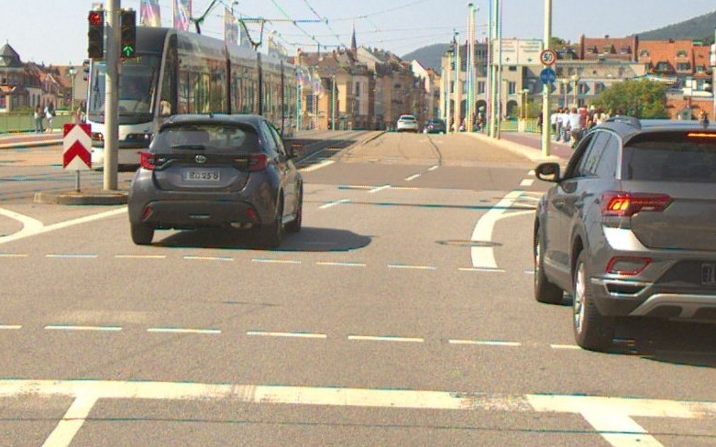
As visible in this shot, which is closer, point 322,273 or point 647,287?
point 647,287

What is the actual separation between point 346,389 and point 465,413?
902mm

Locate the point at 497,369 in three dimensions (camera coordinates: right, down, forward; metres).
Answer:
(0.85, 0.85, 9.22)

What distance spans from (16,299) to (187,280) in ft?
5.99

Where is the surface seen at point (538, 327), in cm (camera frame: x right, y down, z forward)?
(135, 73, 1117)

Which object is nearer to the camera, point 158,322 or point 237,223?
point 158,322

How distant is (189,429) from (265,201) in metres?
8.94

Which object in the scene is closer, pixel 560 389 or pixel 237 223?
pixel 560 389

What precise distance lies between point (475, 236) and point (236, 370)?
10.8 m

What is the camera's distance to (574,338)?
10783mm

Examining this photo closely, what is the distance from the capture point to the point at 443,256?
16795 mm

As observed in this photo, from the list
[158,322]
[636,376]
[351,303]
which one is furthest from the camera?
[351,303]

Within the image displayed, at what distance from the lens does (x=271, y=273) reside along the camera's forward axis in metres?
14.4

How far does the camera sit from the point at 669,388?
8.83m

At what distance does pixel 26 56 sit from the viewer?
80.8 feet

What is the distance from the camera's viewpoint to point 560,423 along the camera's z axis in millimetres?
7680

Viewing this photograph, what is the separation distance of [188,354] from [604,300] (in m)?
2.76

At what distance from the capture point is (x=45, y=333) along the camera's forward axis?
10.3 meters

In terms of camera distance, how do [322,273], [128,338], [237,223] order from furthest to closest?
[237,223]
[322,273]
[128,338]

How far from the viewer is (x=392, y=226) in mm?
20867

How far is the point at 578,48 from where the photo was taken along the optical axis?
5431 cm

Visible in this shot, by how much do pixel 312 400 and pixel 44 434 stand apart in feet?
5.26

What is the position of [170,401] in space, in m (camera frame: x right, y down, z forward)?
(-0.99, 0.89, 7.86)
